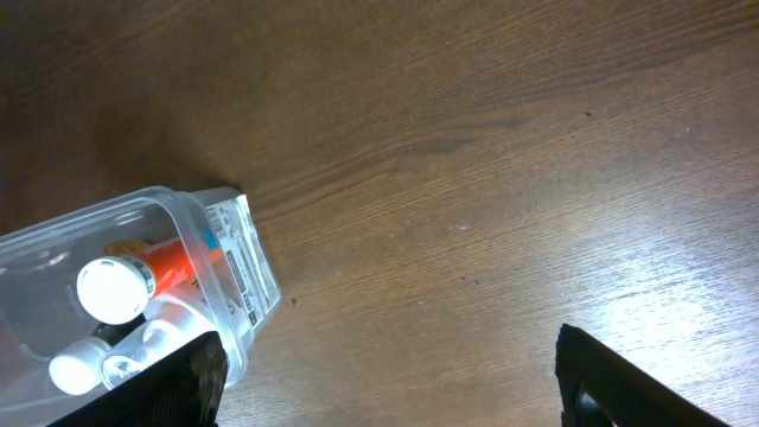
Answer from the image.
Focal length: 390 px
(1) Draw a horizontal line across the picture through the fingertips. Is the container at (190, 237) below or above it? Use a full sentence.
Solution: The container at (190, 237) appears above the fingertips in the picture.
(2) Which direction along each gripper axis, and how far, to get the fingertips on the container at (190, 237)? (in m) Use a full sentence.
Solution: Move the gripper 0.109 m left, 0.035 m down and 0.124 m forward.
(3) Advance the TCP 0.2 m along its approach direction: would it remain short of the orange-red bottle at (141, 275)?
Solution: No
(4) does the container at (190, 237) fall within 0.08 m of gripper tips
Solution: No
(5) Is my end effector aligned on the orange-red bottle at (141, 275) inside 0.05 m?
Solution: No
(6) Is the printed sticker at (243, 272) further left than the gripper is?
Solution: Yes
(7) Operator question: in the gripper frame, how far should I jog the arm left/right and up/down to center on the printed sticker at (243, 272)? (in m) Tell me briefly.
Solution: Go 0.095 m left and 0.080 m down.
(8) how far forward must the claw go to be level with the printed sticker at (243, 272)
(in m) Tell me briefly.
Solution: It's 0.157 m.
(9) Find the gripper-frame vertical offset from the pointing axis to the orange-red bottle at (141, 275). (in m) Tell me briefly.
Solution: It's 0.036 m down.
